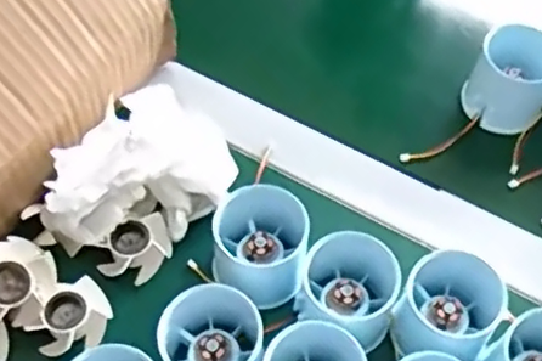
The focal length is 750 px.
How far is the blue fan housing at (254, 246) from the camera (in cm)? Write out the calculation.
Edges: (260, 183), (261, 310)
Real span ~ 7.1 cm
Apparent span = sqrt((261 - 260)**2 + (310 - 183)**2) = 127 px
Depth = focal length * real span / apparent span = 750 * 7.1 / 127 = 41.9 cm
